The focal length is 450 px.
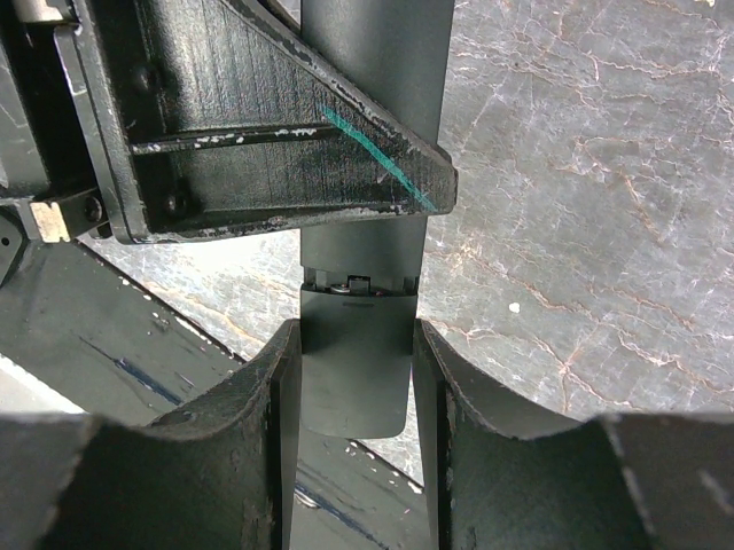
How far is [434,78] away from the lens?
11.4cm

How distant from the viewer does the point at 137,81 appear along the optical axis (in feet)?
0.34

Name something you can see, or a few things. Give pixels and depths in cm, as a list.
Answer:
- battery cover (352,389): 14.7 cm

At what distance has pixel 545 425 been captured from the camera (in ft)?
0.22

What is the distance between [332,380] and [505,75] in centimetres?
21.5

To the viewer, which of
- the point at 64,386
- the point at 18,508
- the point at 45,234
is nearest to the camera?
the point at 18,508

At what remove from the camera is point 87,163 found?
109mm

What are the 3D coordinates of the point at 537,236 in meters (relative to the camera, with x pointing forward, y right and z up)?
(0.285, 0.110, 0.025)

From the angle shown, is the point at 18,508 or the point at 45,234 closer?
the point at 18,508

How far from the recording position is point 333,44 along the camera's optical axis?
0.11 meters

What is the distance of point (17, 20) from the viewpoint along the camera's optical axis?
93 millimetres

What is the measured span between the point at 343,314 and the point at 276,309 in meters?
0.19

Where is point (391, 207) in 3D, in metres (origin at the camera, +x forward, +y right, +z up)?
(0.119, 0.007, 0.018)

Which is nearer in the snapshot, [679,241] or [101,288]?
[679,241]

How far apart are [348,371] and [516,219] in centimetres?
18.4

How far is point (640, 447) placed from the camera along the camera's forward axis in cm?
3.3

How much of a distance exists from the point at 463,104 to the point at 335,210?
187 millimetres

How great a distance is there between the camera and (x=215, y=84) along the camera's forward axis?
108 mm
